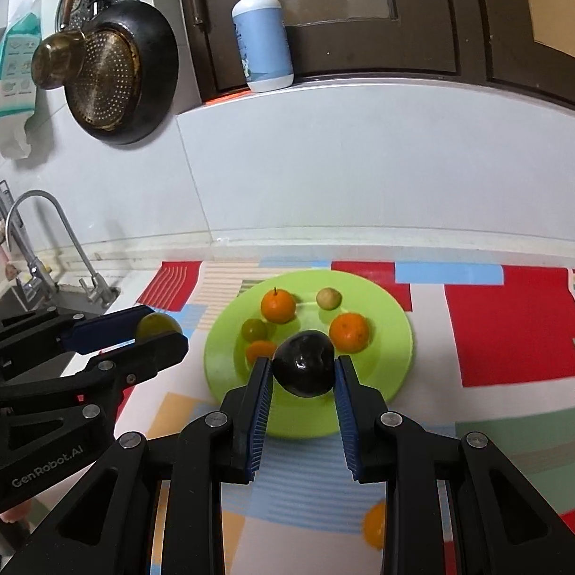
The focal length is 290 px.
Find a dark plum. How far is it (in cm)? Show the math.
Location: (305, 369)
Edge pixels: (302, 331), (303, 398)
Size in pixels = sqrt((303 - 302)^2 + (398 - 331)^2) = 67 px
Actual size: about 2.7 cm
Depth = focal length * actual size / size in pixels = 290 * 2.7 / 67 = 11.7 cm
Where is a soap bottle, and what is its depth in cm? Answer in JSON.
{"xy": [262, 42], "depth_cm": 23.9}
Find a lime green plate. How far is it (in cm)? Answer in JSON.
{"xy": [388, 367], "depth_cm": 25.5}
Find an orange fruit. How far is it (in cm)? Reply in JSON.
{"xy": [375, 523], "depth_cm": 14.5}
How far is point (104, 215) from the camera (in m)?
0.445
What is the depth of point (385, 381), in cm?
24.3
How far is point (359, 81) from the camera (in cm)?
26.2
